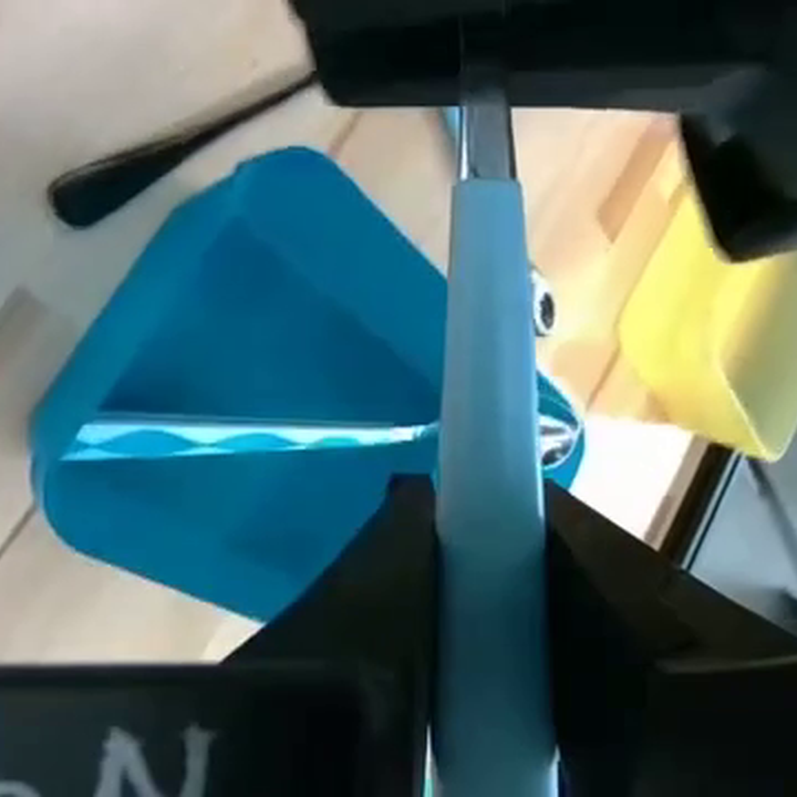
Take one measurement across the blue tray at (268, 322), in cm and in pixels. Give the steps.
True span ≈ 13.1 cm
Edges: (82, 552), (407, 242)
Apparent span = √((407 - 82)² + (552 - 242)²) = 449 px
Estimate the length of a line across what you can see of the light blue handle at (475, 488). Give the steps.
True span ≈ 1.2 cm
Edges: (439, 488), (541, 488)
Apparent span = 541 - 439 = 102 px
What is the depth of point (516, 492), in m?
0.083
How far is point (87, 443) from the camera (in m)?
0.220
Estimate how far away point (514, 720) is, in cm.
7.3
